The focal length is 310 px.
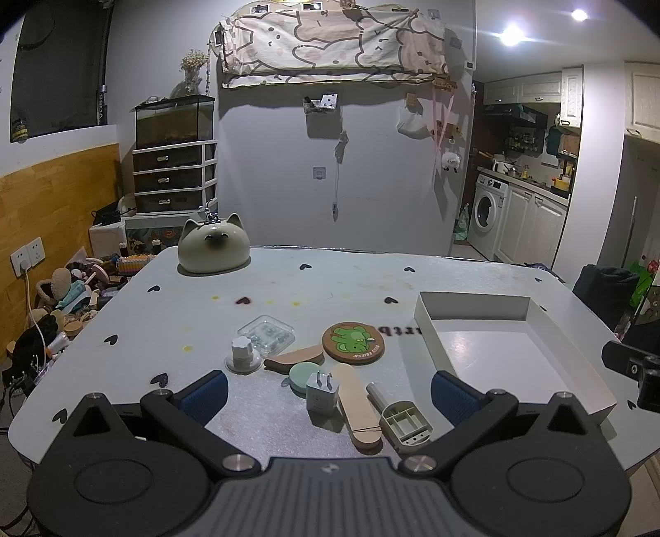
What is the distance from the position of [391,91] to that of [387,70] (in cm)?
9.6

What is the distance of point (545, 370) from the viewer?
43.0 centimetres

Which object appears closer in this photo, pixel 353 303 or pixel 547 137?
pixel 353 303

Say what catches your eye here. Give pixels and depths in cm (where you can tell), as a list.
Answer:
- mint disc (304,374)
- cat-shaped ceramic jar (213,247): 64.0 cm
- brown wedge (294,356): 43.4 cm
- tan flat stick (356,405): 36.2 cm
- white knob (242,354): 41.4 cm
- grey slotted holder (405,424): 33.5 cm

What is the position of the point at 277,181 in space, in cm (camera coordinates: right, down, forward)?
(-23.1, -53.6, 128.6)

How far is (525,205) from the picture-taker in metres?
2.140

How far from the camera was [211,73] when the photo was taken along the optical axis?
3.268ft

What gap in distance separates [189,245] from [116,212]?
33.41 inches

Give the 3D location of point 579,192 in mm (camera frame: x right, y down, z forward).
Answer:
(1680, -735, 1463)

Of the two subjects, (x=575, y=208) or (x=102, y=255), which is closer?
(x=102, y=255)

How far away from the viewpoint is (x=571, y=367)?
0.411m

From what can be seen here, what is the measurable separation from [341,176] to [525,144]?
2.666 m

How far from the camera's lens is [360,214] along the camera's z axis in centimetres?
135.5

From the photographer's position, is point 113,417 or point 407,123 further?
point 407,123

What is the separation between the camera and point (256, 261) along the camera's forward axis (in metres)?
0.733

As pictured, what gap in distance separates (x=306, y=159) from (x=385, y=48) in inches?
24.24

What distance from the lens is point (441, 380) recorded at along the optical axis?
0.422 ft

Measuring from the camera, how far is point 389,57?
954 mm
